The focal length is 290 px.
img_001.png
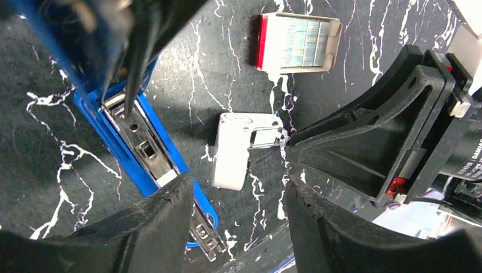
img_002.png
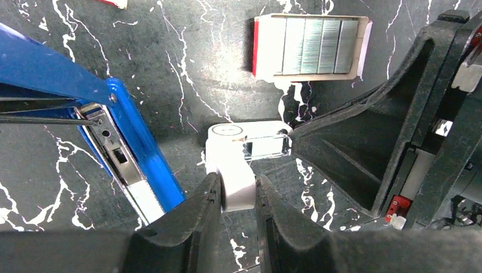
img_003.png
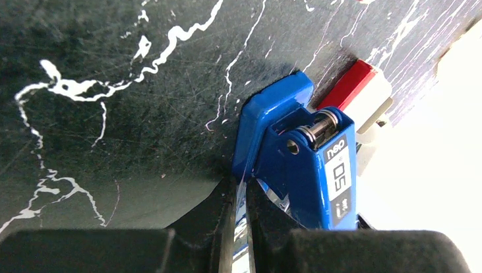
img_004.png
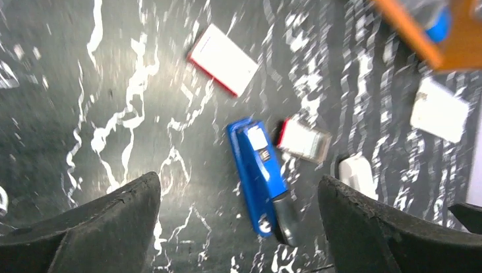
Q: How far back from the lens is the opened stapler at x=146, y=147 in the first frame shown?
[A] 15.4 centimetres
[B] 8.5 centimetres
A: A
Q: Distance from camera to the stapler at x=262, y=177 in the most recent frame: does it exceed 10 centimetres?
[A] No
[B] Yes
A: B
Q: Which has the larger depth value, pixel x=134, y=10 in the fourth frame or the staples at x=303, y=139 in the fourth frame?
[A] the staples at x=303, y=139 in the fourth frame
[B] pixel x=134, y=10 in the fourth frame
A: A
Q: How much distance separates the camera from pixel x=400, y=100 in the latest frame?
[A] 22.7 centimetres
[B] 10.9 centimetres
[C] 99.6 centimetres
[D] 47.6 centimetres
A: D
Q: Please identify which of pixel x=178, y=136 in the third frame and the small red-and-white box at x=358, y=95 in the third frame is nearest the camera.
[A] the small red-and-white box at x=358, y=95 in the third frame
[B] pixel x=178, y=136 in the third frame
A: B
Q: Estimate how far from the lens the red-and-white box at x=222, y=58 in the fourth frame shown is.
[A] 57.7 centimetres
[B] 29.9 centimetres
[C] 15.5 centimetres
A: B
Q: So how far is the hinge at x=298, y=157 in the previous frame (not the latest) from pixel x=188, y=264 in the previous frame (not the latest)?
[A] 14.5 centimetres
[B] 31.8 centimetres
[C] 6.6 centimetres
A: C
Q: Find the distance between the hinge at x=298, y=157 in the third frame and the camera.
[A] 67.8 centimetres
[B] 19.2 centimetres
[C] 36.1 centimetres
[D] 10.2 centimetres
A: D
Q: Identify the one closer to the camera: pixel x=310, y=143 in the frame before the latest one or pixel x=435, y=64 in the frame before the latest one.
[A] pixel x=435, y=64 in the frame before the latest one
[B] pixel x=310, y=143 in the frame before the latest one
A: B
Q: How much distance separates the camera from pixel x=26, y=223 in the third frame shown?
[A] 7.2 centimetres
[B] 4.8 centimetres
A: A
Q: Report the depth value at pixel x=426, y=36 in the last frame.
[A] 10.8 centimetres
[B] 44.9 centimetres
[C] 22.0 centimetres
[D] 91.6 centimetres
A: B
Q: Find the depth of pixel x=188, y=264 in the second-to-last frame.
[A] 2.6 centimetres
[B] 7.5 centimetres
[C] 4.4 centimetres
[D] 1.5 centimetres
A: C
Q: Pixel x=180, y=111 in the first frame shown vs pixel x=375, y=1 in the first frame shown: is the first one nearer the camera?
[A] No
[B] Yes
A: B
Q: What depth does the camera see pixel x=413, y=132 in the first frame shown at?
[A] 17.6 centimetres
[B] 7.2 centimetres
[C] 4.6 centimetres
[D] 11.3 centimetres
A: A
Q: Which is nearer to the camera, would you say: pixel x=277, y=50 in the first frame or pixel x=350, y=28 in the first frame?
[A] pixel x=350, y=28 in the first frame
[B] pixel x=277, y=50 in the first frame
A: B
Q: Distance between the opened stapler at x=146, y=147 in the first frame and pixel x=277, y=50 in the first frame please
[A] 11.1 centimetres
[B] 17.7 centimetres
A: A
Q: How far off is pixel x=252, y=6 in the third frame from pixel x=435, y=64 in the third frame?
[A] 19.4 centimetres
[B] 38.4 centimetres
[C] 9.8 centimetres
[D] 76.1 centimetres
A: B
